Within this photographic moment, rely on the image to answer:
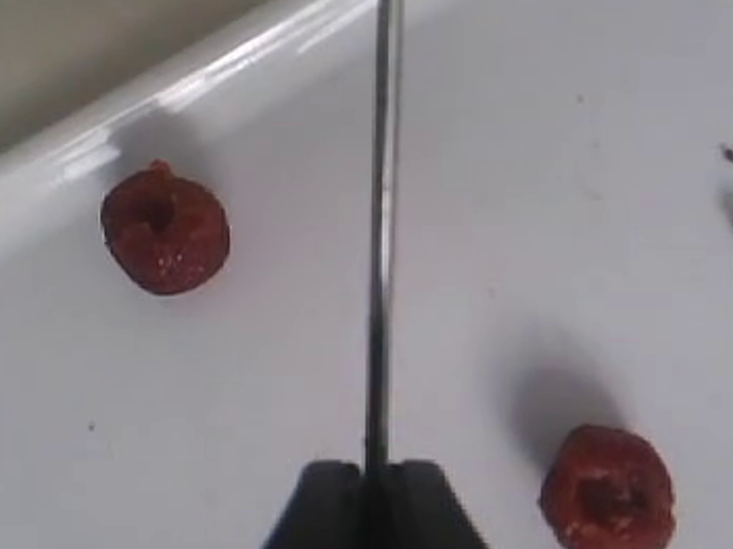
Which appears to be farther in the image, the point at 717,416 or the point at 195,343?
the point at 195,343

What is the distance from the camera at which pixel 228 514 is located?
0.210 m

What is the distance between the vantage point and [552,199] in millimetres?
214

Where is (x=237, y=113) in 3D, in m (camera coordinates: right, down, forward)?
(-0.030, -0.037, 0.234)

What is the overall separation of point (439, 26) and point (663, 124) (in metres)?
0.054

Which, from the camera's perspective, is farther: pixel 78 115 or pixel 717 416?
pixel 78 115

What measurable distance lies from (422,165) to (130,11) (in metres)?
0.086

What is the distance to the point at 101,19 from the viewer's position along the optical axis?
0.826 feet

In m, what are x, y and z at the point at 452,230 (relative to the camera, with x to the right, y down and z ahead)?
(0.018, -0.009, 0.217)

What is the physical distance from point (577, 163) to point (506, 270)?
0.090ft

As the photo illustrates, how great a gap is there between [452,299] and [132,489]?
77mm

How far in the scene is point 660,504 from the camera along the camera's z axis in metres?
0.179

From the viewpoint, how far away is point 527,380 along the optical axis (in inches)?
8.06

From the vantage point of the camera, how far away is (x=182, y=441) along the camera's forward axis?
217mm

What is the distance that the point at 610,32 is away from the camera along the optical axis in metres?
0.222

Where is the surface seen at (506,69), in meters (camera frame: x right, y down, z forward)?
(0.031, -0.045, 0.225)

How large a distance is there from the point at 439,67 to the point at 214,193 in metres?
0.058

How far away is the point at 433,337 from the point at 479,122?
0.049 meters

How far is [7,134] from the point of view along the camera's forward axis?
0.248 metres

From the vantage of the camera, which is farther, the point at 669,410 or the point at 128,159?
the point at 128,159

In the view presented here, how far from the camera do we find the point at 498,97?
8.79 inches
